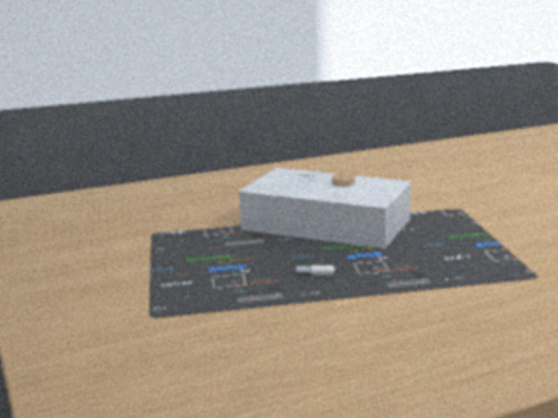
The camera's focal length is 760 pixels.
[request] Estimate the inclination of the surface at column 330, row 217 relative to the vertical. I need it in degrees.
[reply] 0 deg
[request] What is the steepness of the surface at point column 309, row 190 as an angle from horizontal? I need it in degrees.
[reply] 1 deg
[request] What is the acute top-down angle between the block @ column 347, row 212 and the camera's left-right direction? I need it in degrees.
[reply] 25 deg
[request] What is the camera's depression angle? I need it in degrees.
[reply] 19 deg
